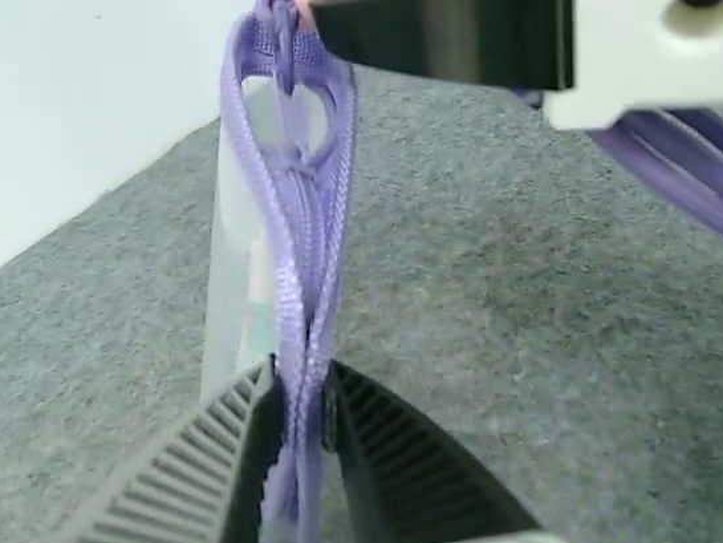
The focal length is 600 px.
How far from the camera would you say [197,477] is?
87mm

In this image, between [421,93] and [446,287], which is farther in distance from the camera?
[421,93]

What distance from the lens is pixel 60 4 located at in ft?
1.512

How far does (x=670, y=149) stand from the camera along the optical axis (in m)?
0.125

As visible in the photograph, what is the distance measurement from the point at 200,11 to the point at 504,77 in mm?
522

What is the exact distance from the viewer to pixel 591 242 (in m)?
0.363

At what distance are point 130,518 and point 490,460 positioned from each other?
22.3 centimetres

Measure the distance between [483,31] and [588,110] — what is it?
0.89 inches

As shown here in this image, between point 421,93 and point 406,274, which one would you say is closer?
point 406,274

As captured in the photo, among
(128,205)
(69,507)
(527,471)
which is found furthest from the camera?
(128,205)

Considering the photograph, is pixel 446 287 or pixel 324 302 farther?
pixel 446 287

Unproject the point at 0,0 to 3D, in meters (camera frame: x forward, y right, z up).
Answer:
(0.429, -0.264, 0.198)

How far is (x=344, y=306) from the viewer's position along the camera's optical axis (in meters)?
0.365

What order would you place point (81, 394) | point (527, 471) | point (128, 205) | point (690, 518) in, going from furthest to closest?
point (128, 205)
point (81, 394)
point (527, 471)
point (690, 518)

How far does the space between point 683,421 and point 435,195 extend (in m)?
0.214

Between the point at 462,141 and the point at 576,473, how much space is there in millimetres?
277

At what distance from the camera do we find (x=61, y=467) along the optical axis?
31.9 centimetres

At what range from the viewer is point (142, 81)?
52.9 cm

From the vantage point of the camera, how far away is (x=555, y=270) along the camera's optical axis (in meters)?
0.353

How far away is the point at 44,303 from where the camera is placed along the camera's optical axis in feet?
1.401

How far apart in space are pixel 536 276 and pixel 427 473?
0.906 ft

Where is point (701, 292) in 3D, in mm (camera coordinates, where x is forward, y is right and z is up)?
(321, 176, -11)

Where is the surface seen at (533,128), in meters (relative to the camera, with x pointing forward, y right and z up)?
(0.461, 0.130, 0.108)
